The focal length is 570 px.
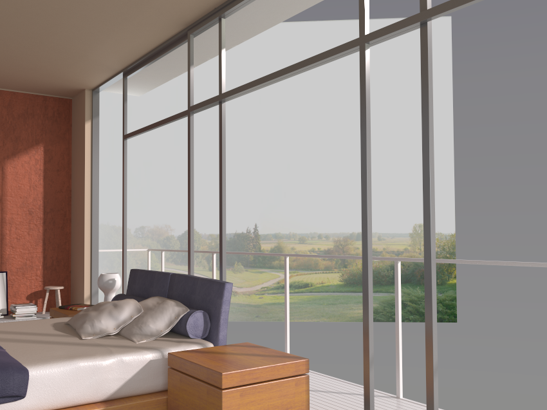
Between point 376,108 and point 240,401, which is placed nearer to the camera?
point 240,401

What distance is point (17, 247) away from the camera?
7302 millimetres

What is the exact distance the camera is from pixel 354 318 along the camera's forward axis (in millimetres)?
23618

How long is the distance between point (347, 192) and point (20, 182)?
17.7m

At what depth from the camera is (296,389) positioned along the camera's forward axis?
310 centimetres

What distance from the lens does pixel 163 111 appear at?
970 inches

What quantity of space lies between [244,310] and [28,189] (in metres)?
17.3

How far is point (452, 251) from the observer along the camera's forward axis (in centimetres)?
2351

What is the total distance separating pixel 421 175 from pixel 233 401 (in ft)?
72.0

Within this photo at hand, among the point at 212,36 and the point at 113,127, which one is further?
the point at 113,127

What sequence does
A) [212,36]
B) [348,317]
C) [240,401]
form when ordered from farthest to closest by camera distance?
1. [348,317]
2. [212,36]
3. [240,401]

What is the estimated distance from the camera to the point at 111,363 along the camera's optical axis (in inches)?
127

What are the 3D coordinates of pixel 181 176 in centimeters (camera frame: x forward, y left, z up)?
(2443, 396, 124)

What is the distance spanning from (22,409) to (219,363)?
1044 mm

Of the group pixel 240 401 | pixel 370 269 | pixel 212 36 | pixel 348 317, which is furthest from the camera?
pixel 348 317

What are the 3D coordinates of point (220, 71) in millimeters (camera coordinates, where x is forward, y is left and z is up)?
(4816, 447, 1120)

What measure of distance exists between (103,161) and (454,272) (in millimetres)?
15579

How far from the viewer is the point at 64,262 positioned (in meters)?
7.64

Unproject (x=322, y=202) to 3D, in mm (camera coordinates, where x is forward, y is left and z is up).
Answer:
(23973, -2065, 106)

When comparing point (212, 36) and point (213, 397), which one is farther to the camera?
point (212, 36)

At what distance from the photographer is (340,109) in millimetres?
24128

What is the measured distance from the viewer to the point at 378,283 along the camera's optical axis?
77.6ft

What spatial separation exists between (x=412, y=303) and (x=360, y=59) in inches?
840
